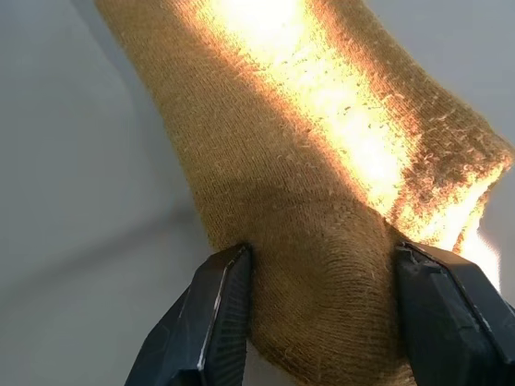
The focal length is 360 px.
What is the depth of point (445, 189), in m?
0.098
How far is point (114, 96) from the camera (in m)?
0.119
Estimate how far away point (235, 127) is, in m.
0.104
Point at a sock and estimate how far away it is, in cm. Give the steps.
Pixel: (323, 150)
Edges: (202, 219), (459, 101)
Size in the image = √((459 − 202)² + (219 − 101)²) = 283 px
True size ≈ 8.2 cm
Distance from the camera = focal length × true size ÷ size in the image = 360 × 8.2 ÷ 283 = 10.4 cm
